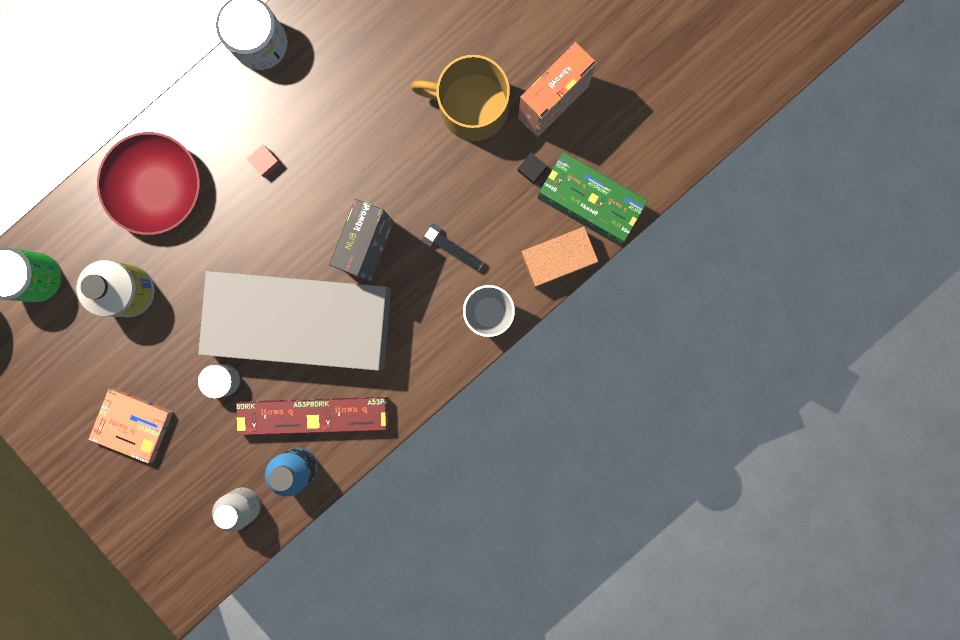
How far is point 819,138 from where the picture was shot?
261.3cm

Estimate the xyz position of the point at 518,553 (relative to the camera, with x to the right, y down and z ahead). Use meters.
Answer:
(0.075, 0.455, 2.610)

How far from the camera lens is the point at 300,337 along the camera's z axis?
1704 millimetres

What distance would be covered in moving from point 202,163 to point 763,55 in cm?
76.1

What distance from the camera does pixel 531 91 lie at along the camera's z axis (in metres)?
1.625

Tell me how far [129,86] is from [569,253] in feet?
4.153

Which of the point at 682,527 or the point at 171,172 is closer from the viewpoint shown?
the point at 171,172

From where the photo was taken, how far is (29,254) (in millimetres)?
1698

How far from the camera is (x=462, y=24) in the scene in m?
1.788

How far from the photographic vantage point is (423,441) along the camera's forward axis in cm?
261.6

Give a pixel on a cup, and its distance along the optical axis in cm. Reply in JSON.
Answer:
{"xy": [488, 310], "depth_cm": 177.9}

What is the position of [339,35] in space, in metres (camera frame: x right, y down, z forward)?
(-0.188, -0.380, 1.790)

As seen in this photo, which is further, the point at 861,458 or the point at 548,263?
the point at 861,458

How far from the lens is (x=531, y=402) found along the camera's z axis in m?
2.614

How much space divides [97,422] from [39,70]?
113.6 cm

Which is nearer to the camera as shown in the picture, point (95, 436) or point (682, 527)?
point (95, 436)

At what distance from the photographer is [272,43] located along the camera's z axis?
5.587ft

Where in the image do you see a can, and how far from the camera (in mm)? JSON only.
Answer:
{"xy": [251, 33], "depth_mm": 1681}

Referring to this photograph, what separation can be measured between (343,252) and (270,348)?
0.177 metres
